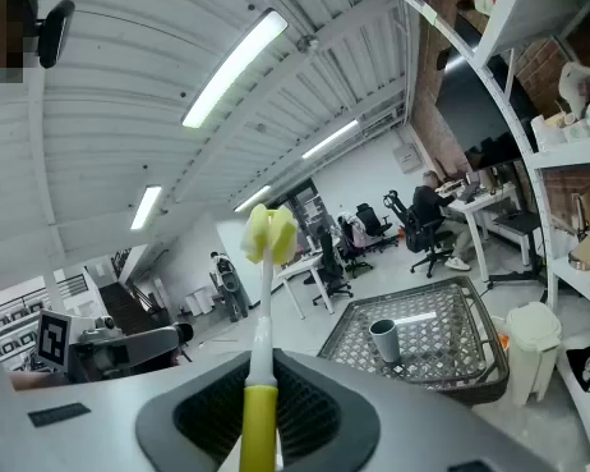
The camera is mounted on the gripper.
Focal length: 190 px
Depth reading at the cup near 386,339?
1.6 feet
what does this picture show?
a yellow-headed brush or sponge on a stick in front of the camera, with a mesh basket holding a cup and an office space behind it.
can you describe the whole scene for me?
it's a wide, tilted view of an office or workshop with a white ribbed ceiling and long strip lights. up close there's a yellow and white stick with a yellow, sponge-like head, and beyond it a dark mesh basket with a cup in it. further back there are desks, black office chairs and a person sitting at a desk.
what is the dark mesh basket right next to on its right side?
it's next to a pale bin with a lid.
